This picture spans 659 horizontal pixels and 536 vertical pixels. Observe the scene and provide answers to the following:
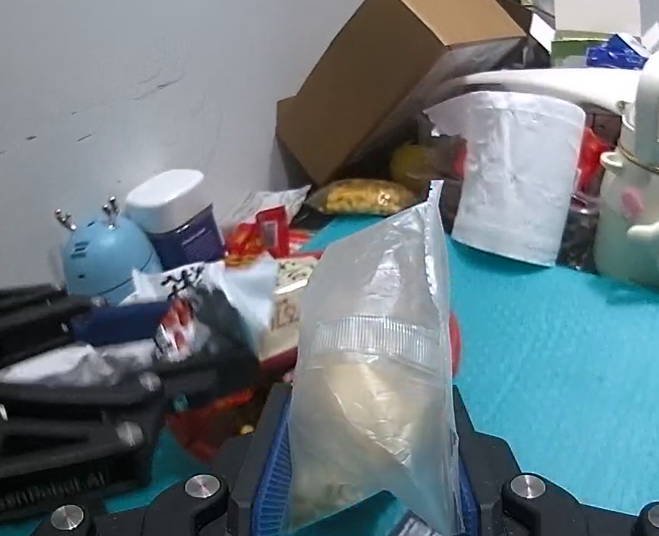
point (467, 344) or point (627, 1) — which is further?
point (627, 1)

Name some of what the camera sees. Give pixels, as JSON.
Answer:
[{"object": "clear zip bag", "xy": [376, 358]}]

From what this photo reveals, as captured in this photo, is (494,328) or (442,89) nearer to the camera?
(494,328)

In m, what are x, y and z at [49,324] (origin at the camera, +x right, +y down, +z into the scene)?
(-0.116, 0.022, 0.165)

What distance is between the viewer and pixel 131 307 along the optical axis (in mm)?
185

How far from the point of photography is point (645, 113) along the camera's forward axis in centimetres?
23.7

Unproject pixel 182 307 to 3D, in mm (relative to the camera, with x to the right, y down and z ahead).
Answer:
(-61, 16, 186)

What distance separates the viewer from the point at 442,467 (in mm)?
87

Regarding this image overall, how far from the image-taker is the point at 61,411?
0.114 metres

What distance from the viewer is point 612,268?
1.021 ft

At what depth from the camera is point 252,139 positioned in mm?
506

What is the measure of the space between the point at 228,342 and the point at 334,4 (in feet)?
1.710

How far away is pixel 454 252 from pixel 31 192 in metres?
0.360

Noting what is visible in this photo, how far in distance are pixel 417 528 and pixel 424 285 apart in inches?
6.55

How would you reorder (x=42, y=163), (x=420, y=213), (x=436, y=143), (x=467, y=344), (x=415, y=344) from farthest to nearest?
1. (x=436, y=143)
2. (x=42, y=163)
3. (x=467, y=344)
4. (x=420, y=213)
5. (x=415, y=344)

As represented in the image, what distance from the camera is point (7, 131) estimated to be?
11.62 inches

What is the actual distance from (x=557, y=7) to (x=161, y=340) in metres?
0.613

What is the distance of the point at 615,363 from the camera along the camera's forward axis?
0.832 ft
